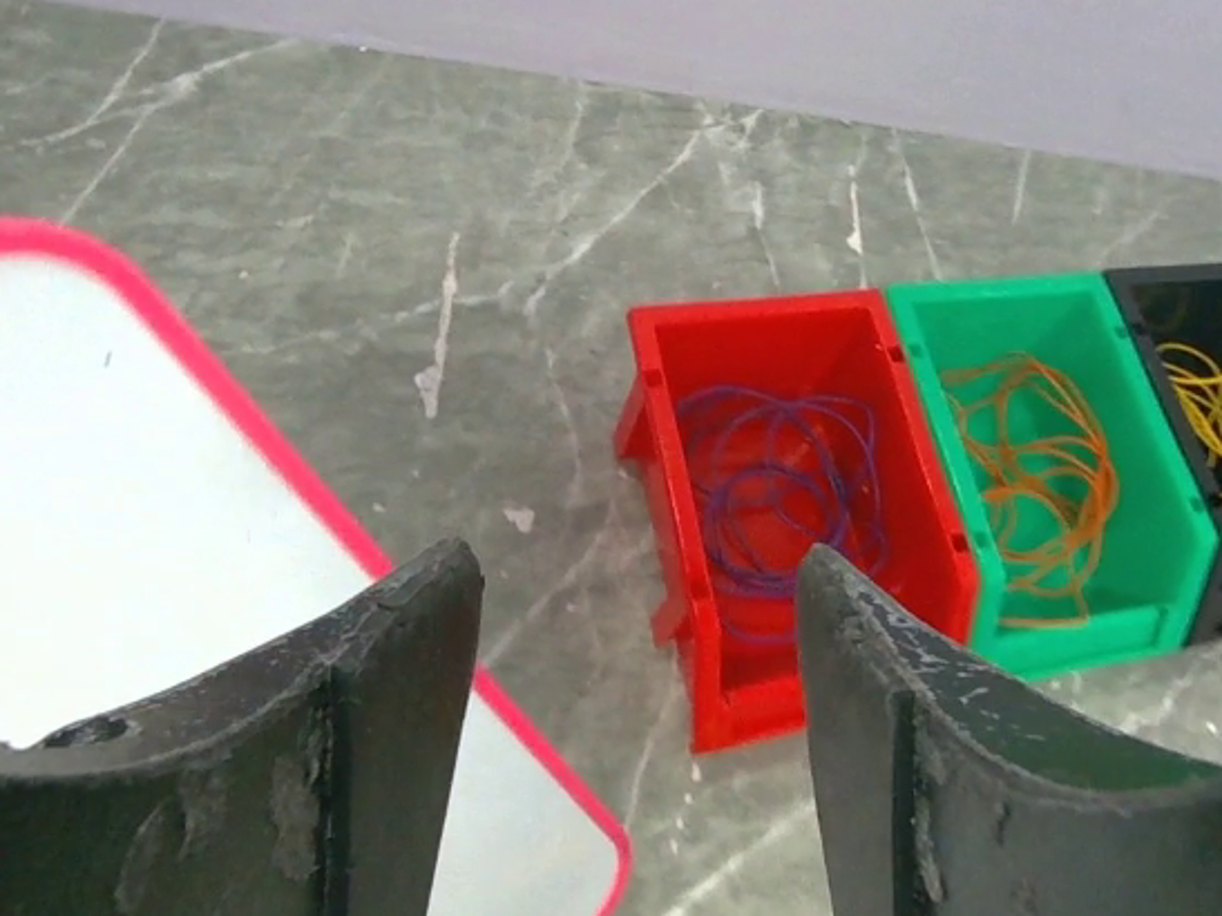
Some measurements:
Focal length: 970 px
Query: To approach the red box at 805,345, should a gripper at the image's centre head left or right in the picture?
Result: right
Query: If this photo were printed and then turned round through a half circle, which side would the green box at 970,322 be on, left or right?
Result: left
